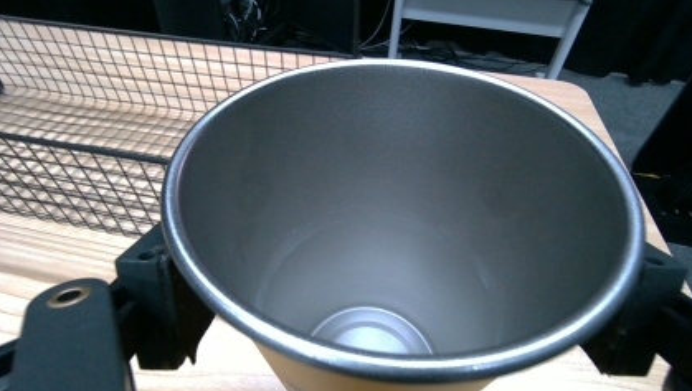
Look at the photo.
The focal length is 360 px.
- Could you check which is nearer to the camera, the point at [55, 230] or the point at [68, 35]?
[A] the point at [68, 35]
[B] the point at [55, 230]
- B
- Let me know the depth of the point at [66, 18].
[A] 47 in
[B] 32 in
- A
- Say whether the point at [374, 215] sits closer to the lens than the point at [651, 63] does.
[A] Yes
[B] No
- A
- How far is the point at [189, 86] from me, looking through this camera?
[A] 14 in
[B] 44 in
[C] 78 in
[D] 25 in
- A
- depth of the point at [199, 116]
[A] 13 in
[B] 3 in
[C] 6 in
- A
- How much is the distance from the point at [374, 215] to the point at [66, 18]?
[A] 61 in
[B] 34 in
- A
